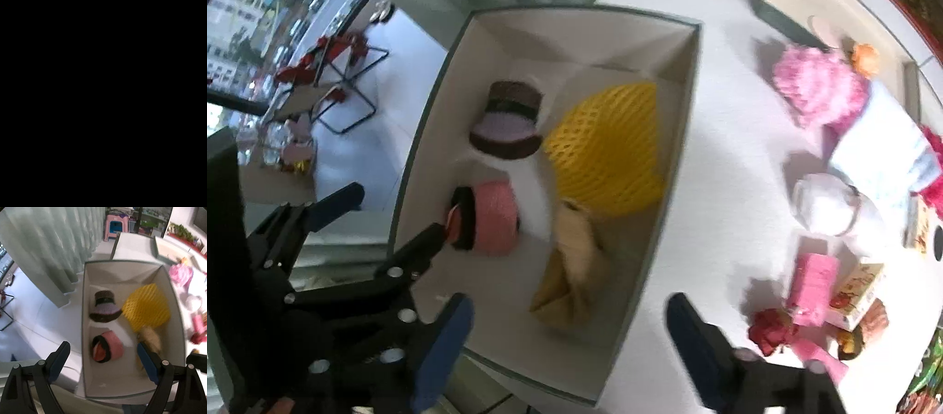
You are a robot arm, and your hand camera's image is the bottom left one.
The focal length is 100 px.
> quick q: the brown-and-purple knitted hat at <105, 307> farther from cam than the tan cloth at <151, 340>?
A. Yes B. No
A. Yes
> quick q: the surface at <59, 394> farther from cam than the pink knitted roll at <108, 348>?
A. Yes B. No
A. Yes
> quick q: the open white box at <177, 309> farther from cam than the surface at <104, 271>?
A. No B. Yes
A. No
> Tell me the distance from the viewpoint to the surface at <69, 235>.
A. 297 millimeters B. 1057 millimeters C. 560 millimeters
C. 560 millimeters
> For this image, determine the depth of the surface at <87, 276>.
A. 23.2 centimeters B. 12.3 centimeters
A. 23.2 centimeters
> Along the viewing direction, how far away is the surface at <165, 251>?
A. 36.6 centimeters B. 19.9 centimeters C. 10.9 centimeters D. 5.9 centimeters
A. 36.6 centimeters
